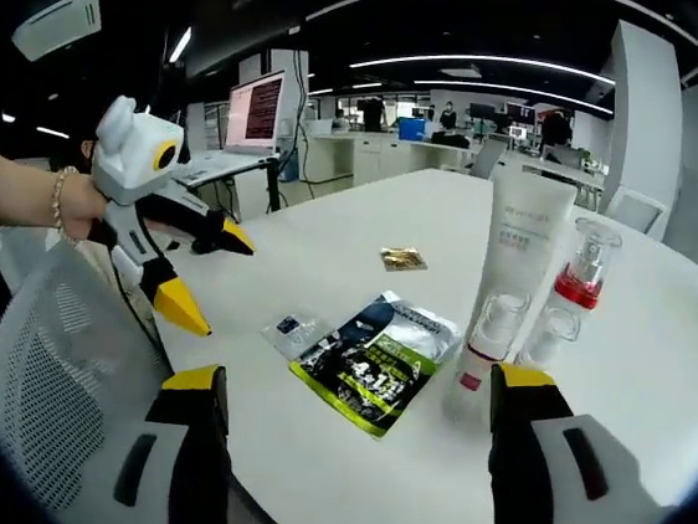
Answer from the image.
Measured from the camera, the red-banded bottle seen at (584, 265) is 120 millimeters away.
In this image, the depth of the tube seen at (524, 246) is roughly 151 millimeters.
A straight line from the red-banded bottle seen at (584, 265) to pixel (144, 337) would be 469 millimeters long.
When pixel (401, 240) and the small bottles seen at (502, 327) are compared by distance to the camera, the closer is the small bottles seen at (502, 327).
From the lens, pixel (144, 337) is about 269 millimeters away.
A straight line from the tube seen at (524, 246) to pixel (412, 152) would be 2680 millimeters long.
In camera coordinates, pixel (286, 280) has a depth of 381 millimeters.
A string stretched from pixel (270, 391) to pixel (401, 240) would measure 358 millimeters.
